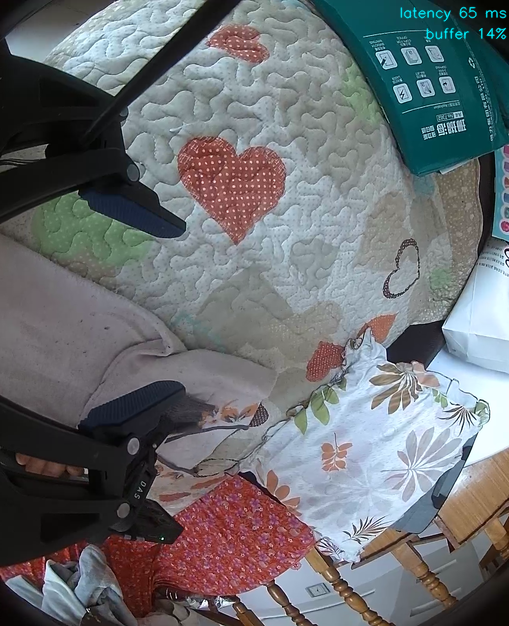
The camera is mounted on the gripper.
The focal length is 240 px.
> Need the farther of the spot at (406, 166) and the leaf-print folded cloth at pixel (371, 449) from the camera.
leaf-print folded cloth at pixel (371, 449)
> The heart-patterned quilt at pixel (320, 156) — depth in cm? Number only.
18.0
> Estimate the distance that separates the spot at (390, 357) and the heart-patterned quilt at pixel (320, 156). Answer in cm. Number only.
46.2
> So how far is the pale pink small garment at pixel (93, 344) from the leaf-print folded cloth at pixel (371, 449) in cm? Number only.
47.8
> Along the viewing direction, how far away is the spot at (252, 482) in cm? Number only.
54.2
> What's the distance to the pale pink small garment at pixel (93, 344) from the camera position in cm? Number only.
19.3
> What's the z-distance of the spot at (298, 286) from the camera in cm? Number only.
25.7
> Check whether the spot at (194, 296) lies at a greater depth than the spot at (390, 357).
no
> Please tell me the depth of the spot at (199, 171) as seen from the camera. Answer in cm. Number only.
15.6
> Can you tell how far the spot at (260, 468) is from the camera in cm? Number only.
45.8
